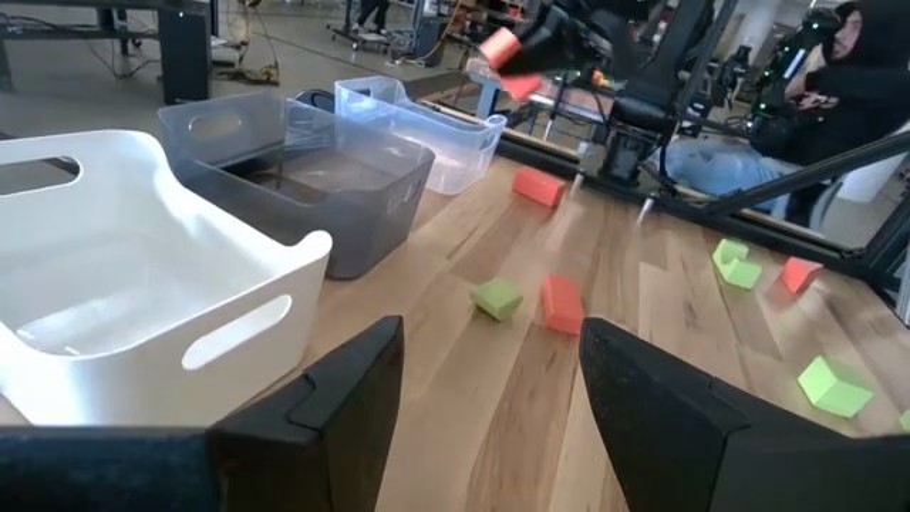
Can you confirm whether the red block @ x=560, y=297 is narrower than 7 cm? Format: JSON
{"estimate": true}
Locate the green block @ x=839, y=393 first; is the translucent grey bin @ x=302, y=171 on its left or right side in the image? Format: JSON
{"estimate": "left"}
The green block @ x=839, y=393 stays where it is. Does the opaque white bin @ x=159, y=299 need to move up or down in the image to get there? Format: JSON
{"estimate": "down"}
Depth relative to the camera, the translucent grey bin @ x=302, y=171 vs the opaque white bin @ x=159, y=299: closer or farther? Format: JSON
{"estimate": "farther"}
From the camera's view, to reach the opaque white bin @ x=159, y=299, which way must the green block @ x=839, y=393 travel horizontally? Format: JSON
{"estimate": "left"}
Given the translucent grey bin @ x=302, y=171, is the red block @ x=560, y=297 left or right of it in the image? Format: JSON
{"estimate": "right"}
